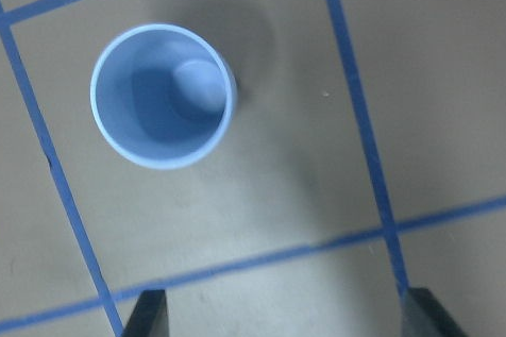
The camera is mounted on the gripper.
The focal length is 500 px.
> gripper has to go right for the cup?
Nope
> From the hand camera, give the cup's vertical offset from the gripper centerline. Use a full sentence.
The vertical component of the cup's offset from the gripper axis, in the wrist image, is 6.9 cm up.
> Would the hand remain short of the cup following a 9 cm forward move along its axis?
Yep
